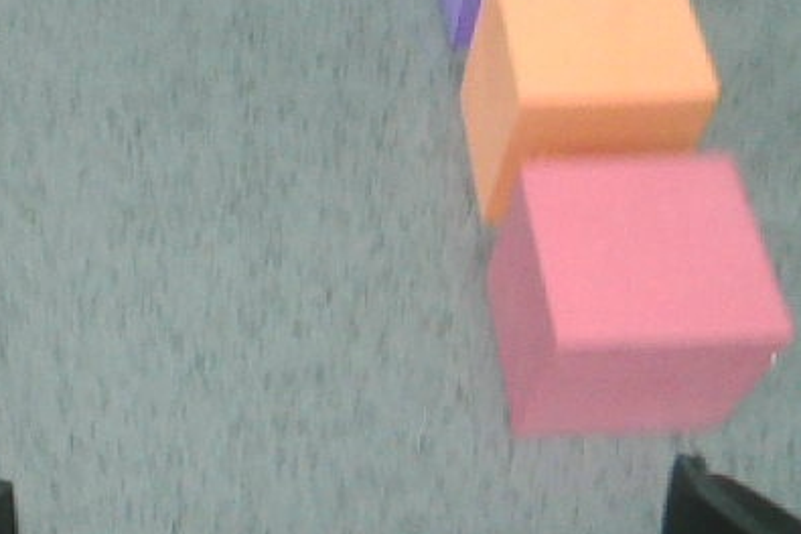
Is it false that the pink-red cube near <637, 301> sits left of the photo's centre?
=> yes
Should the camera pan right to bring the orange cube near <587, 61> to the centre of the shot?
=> yes
